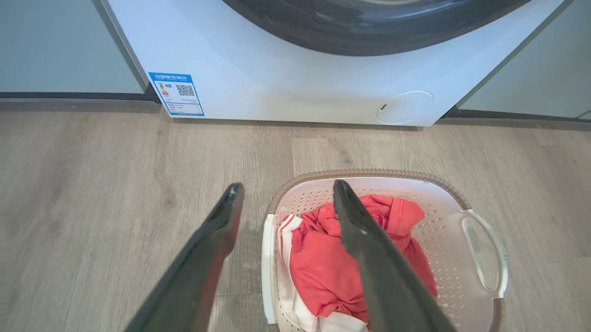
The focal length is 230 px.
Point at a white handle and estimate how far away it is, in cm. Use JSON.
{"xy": [497, 292], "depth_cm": 26.6}
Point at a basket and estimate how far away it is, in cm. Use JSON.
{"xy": [471, 302], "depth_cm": 29.2}
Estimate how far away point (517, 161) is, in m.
0.580
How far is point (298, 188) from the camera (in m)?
0.318
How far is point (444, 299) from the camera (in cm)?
33.3
